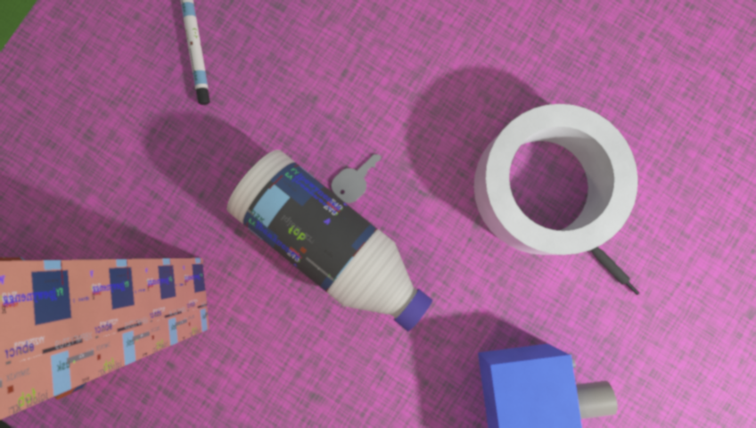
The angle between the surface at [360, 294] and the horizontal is 41 deg.
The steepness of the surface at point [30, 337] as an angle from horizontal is 90 deg.
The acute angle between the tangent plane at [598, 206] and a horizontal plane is 90 deg.
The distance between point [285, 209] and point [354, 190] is 76mm.
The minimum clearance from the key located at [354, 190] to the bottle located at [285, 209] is 11mm.
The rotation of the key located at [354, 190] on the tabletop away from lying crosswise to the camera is 44 deg.
